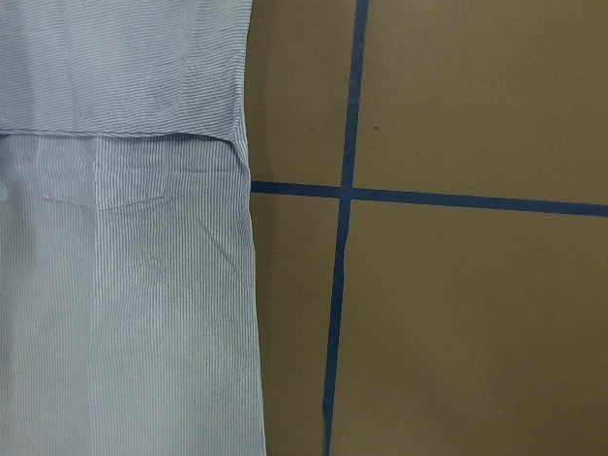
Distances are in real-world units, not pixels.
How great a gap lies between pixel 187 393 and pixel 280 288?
127mm

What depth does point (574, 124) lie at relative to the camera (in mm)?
372

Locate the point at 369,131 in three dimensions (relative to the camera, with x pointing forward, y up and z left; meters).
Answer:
(0.380, 0.082, -0.056)

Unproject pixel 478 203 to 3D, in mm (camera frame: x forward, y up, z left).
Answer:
(380, 21, -149)

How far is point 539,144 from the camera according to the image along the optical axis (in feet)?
1.23

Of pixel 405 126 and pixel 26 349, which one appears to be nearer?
pixel 405 126

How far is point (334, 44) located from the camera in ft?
1.24

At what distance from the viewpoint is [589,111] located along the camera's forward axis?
1.217ft

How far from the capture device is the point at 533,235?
0.38 metres

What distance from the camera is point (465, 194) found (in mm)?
380

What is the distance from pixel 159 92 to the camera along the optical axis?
1.241 feet

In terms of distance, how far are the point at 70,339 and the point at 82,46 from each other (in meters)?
0.26

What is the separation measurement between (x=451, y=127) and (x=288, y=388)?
0.876ft

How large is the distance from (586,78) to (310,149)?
23.6 cm

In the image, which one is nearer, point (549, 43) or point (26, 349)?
point (549, 43)

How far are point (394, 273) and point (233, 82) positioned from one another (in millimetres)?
211

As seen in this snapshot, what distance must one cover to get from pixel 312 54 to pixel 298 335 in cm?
24.2

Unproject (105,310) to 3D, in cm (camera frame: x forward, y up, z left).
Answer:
(39.7, -7.3, 17.6)

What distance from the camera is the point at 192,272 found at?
1.288 ft

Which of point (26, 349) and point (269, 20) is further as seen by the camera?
point (26, 349)

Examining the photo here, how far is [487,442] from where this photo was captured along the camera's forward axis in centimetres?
39.4
